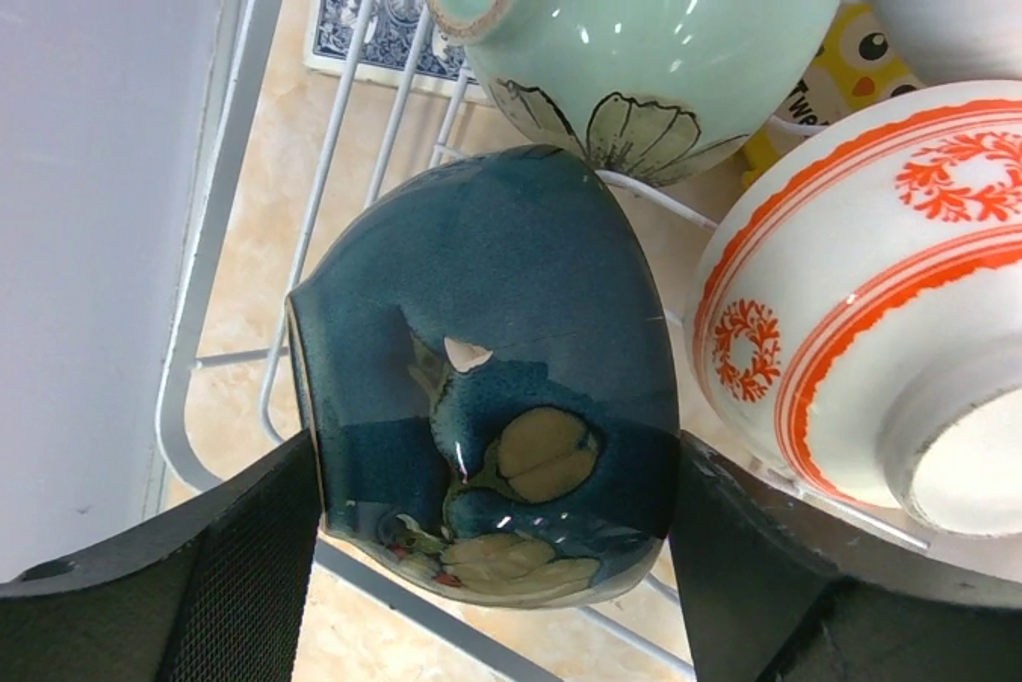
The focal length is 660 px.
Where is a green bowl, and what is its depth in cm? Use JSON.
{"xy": [632, 62], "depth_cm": 15.0}
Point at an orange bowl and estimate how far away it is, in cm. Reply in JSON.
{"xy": [903, 303], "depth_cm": 12.9}
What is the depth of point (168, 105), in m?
0.344
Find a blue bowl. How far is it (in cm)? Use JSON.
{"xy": [495, 380], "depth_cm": 12.1}
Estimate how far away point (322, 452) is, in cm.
13.0
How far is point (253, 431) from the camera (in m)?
0.338
